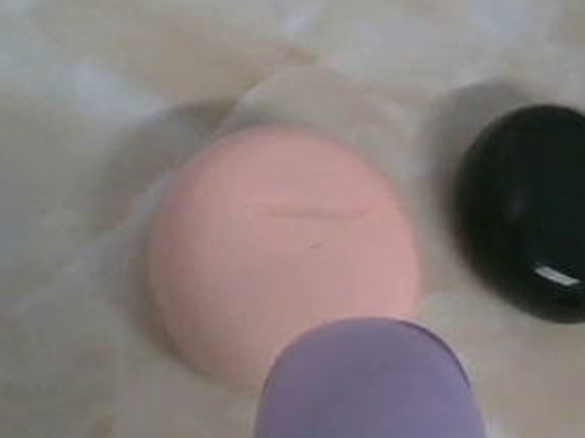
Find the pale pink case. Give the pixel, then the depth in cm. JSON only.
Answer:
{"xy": [284, 282], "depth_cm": 13.5}

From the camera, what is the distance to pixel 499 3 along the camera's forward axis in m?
0.206

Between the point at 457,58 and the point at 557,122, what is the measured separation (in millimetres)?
33

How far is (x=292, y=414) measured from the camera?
0.209 feet

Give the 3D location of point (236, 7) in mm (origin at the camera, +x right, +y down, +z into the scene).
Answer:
(-11, -44, 174)

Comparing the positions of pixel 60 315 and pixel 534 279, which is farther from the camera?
pixel 534 279

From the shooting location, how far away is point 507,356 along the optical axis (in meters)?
0.170

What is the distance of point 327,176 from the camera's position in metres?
0.145

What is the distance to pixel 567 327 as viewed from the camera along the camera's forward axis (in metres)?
0.179

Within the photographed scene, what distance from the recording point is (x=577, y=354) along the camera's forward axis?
17.7cm

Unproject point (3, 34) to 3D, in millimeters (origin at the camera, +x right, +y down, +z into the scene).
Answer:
(-51, -32, 153)

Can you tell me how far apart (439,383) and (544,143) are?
0.115 m

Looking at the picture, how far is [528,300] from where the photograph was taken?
16.4 centimetres

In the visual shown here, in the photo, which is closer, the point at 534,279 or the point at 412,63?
the point at 534,279

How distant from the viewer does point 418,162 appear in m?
0.179

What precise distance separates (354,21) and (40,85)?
0.231 feet

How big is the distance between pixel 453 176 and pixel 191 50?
2.45 inches
